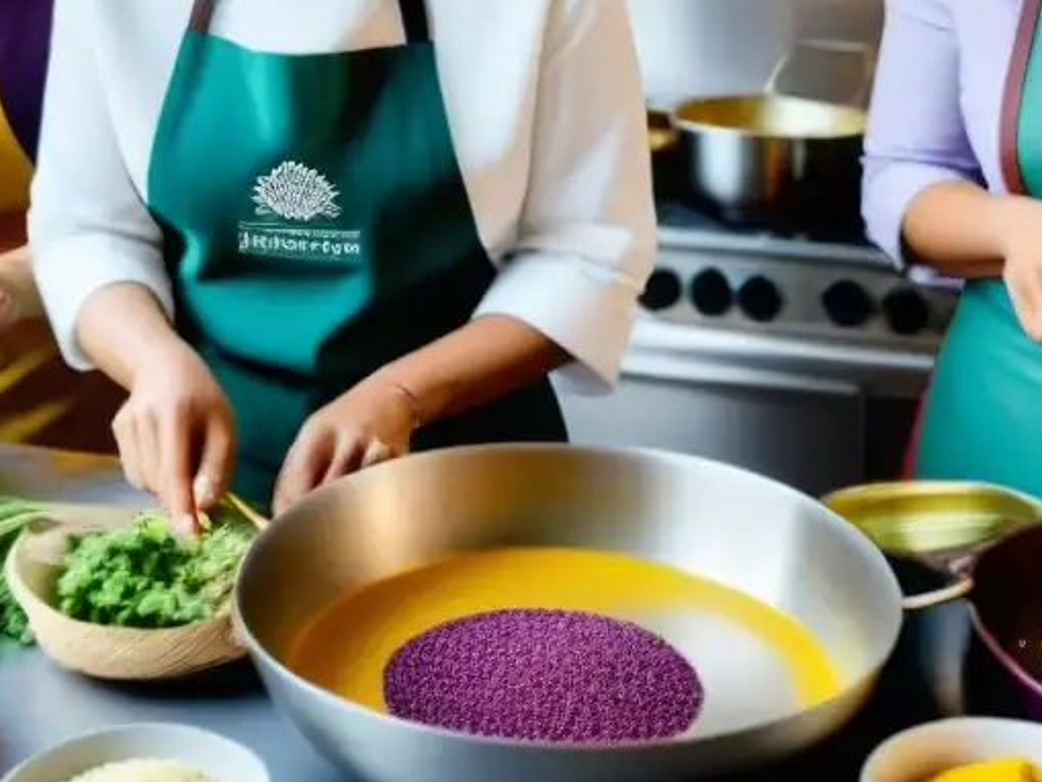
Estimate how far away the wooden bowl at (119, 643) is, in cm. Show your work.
Edges: (53, 508), (233, 662)
Actual size: about 15.2 cm
Apparent size = sqrt((233 - 53)^2 + (662 - 508)^2) = 237 px
Focal length: about 1870 px
Distance = focal length * actual size / apparent size = 1870 * 15.2 / 237 = 119.9 cm
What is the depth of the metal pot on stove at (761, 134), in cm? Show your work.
Edges: (672, 115), (866, 115)
Actual size: about 28.1 cm
Apparent size = 866 - 672 = 194 px
Distance = focal length * actual size / apparent size = 1870 * 28.1 / 194 = 270.9 cm
